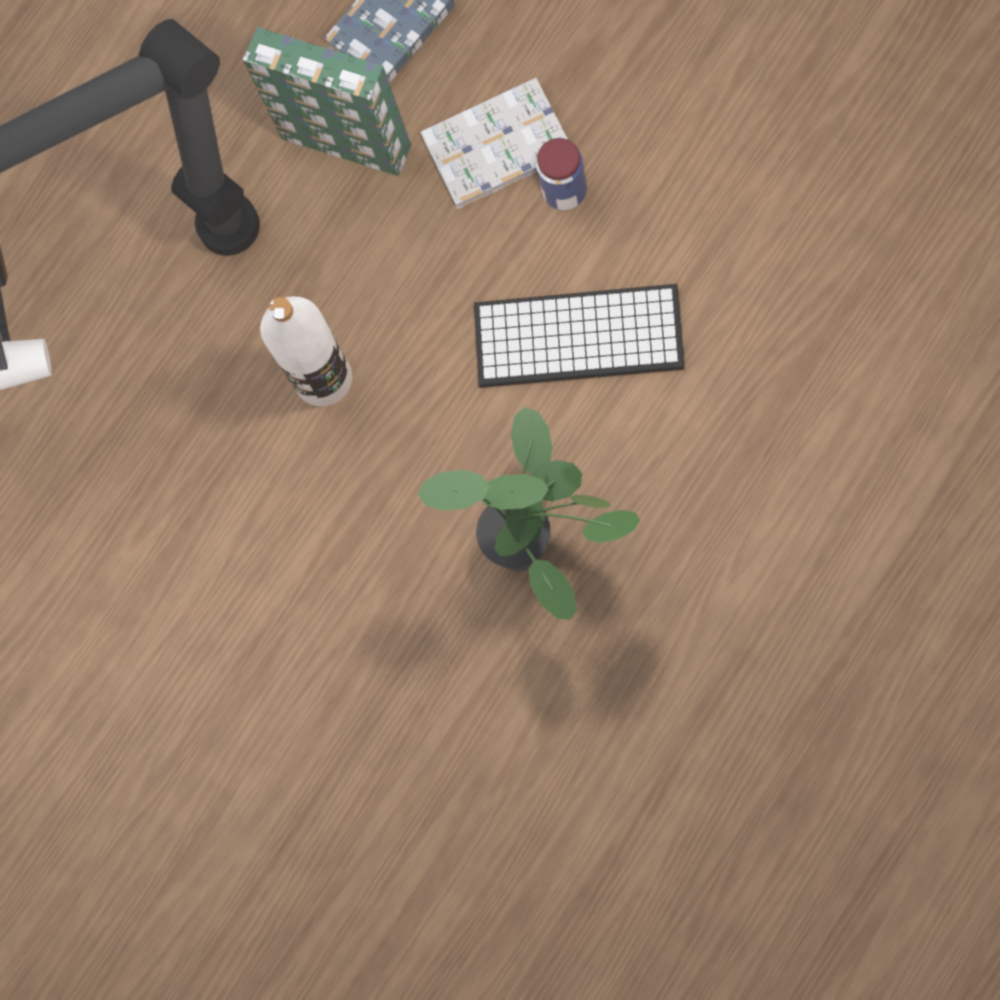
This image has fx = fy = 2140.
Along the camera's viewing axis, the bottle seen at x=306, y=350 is 9.6 ft out.
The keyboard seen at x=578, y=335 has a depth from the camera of 10.3 ft.
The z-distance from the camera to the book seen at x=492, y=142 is 10.6 ft.
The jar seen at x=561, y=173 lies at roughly 10.1 ft from the camera.
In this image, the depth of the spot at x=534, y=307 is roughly 10.3 ft.
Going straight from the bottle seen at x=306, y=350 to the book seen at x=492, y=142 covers 1.7 ft.
